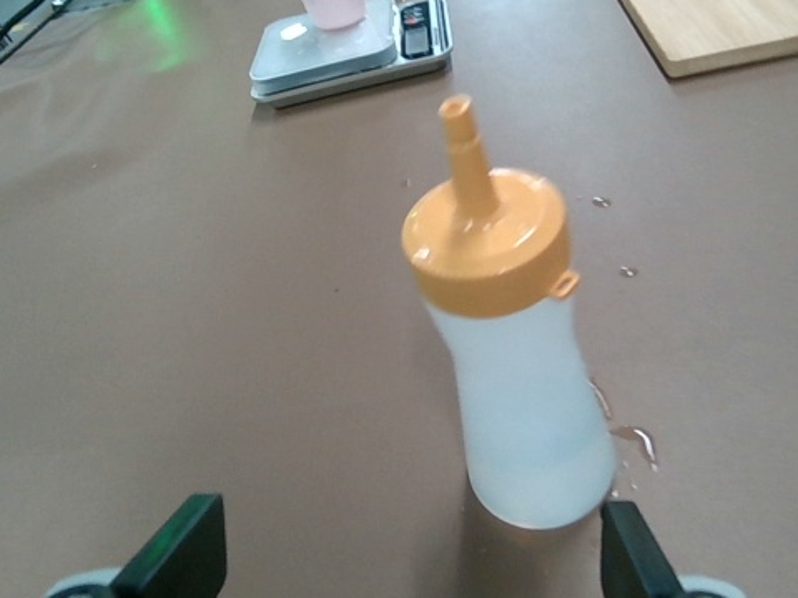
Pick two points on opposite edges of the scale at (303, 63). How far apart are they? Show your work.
True size ≈ 20.4 cm
Opposite edges: (250, 70), (449, 23)
Size in pixels = sqrt((449 - 250)^2 + (70 - 23)^2) = 204 px
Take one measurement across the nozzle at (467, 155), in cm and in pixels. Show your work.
True size ≈ 3.6 cm
Opposite edges: (456, 97), (480, 216)
Size in pixels = sqrt((480 - 456)^2 + (216 - 97)^2) = 121 px
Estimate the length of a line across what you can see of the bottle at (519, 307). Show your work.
True size ≈ 4.6 cm
Opposite edges: (437, 328), (571, 295)
Size in pixels = sqrt((571 - 437)^2 + (328 - 295)^2) = 138 px
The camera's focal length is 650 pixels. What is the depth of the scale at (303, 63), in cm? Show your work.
Depth = focal length * true size / size in pixels = 650 * 20.4 / 204 = 65.0 cm
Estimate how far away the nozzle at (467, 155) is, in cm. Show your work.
Depth = focal length * true size / size in pixels = 650 * 3.6 / 121 = 19.3 cm
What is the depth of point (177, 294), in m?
0.47
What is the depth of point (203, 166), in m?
0.59
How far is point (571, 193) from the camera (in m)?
0.45
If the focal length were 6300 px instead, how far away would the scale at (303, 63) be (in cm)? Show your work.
Depth = focal length * true size / size in pixels = 6300 * 20.4 / 204 = 630.0 cm
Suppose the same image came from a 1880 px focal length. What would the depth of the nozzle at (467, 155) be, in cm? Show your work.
Depth = focal length * true size / size in pixels = 1880 * 3.6 / 121 = 55.9 cm
